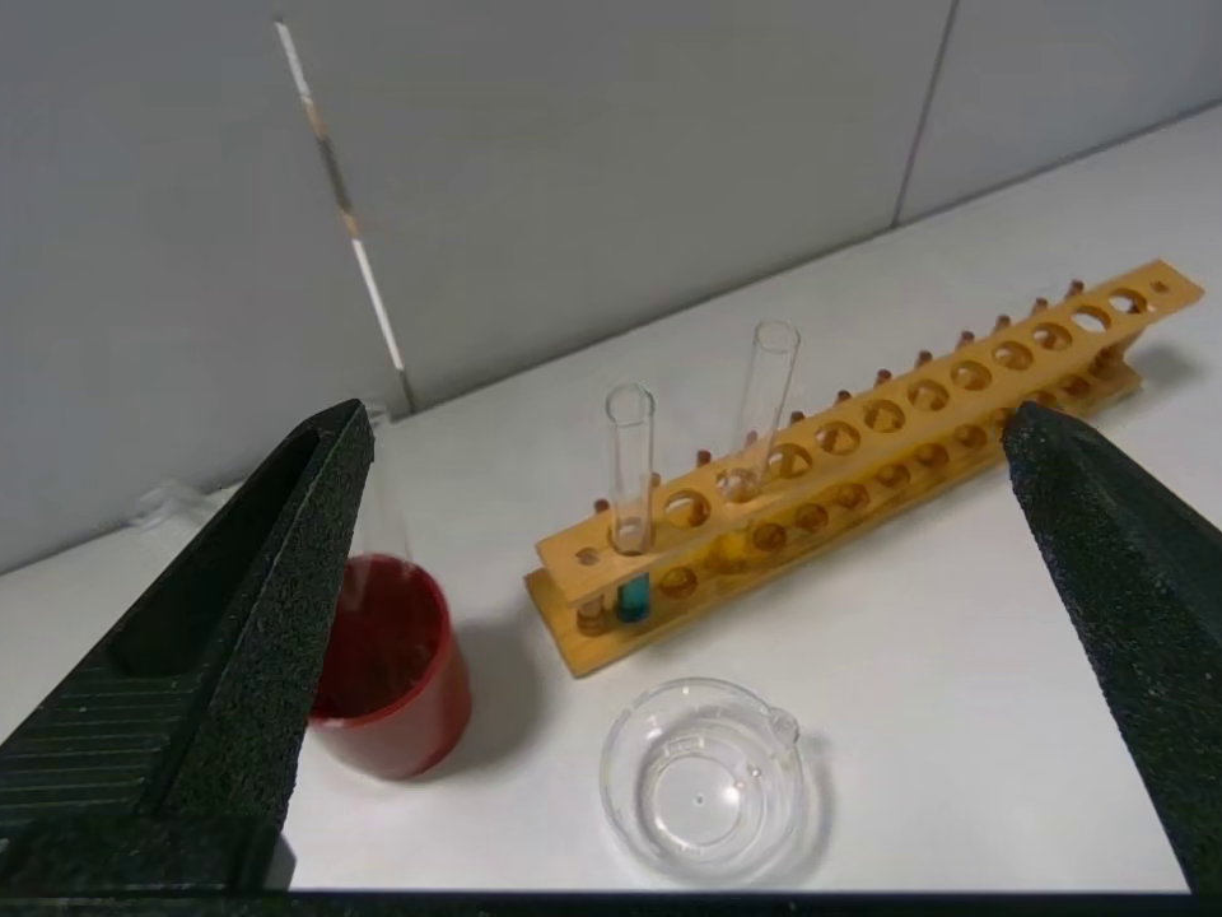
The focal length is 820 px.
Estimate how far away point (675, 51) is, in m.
0.47
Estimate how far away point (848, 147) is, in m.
0.59
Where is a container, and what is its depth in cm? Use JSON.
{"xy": [700, 796], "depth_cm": 39.5}
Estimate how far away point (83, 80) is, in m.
0.34
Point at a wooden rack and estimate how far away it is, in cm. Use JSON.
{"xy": [959, 381], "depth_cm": 45.4}
